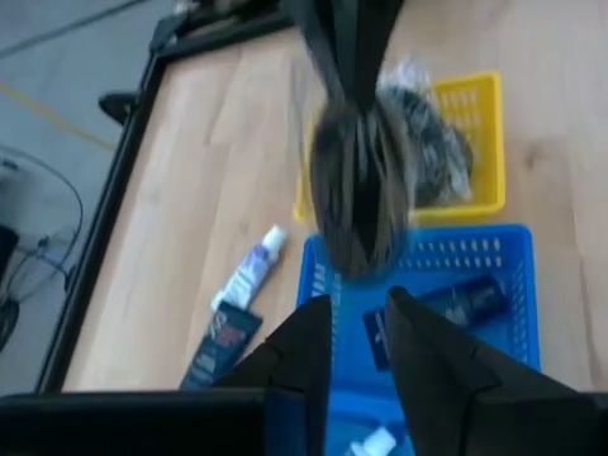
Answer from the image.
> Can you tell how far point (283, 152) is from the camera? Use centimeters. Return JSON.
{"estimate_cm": 43.6}
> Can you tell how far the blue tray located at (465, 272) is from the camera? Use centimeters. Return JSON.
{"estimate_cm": 30.0}
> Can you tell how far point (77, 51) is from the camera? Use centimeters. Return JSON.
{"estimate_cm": 288.5}
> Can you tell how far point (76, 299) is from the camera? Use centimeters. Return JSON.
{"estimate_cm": 47.6}
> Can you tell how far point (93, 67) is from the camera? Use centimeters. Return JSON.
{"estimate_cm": 266.8}
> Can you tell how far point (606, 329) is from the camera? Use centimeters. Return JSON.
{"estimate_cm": 24.9}
